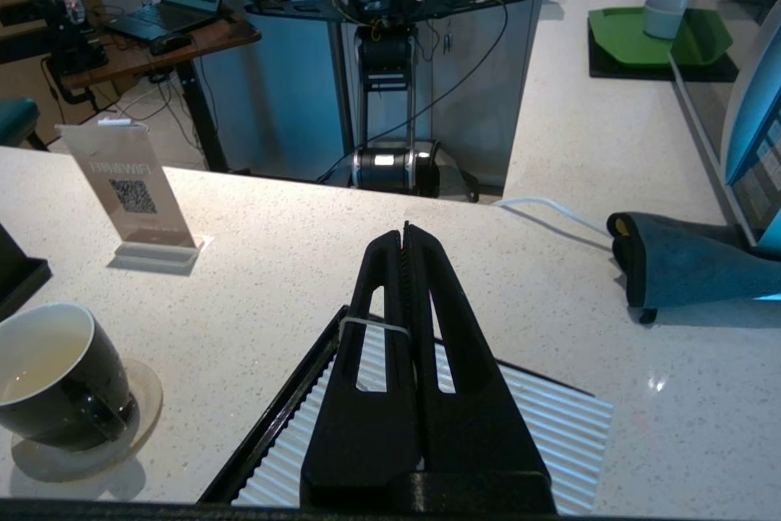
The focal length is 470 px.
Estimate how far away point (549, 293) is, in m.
0.448
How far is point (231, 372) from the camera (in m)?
0.415
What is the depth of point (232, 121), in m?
1.862
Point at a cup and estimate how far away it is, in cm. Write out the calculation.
Location: (53, 349)
Opposite edges: (20, 312), (64, 449)
Span in pixels = sqrt((64 - 20)^2 + (449 - 312)^2) = 144 px
True span ≈ 10.9 cm
Distance from the camera = focal length * true span / span in pixels = 470 * 10.9 / 144 = 35.6 cm
